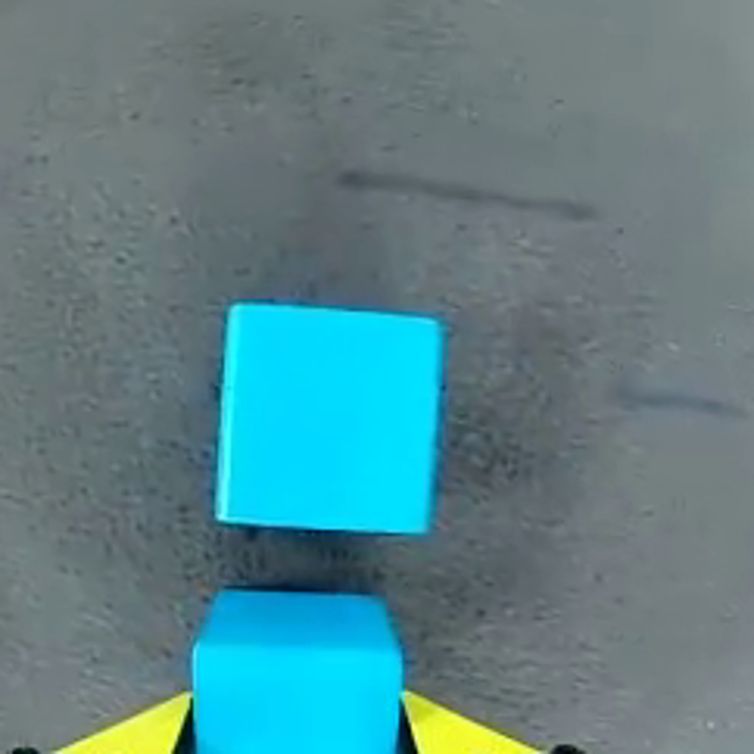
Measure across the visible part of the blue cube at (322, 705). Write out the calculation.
Physical size: about 2.8 cm
Endpoints: (194, 705), (400, 705)
Size in the image = 400 - 194 = 206 px
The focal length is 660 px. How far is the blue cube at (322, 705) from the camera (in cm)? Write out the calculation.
Depth = focal length * physical size / size in the image = 660 * 2.8 / 206 = 9.0 cm
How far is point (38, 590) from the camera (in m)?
0.115
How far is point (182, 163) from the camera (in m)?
0.113
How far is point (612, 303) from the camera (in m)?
0.120
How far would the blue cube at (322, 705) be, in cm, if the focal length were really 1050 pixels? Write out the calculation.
Depth = focal length * physical size / size in the image = 1050 * 2.8 / 206 = 14.3 cm
